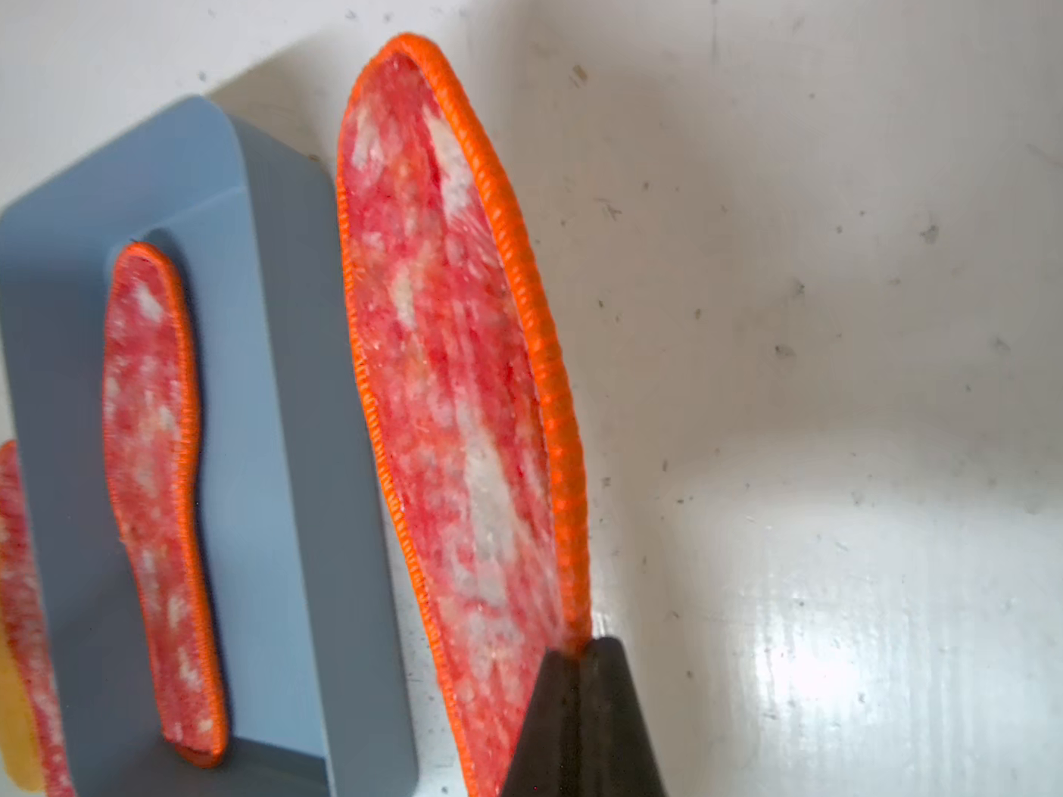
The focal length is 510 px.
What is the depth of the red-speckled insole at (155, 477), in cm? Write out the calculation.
Actual size ≈ 22.9 cm
Edges: (135, 243), (180, 752)
Size in pixels = sqrt((180 - 135)^2 + (752 - 243)^2) = 511 px
Depth = focal length * actual size / size in pixels = 510 * 22.9 / 511 = 22.9 cm
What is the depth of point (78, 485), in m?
0.242
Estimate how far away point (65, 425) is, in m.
0.240
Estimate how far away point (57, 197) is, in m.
0.214
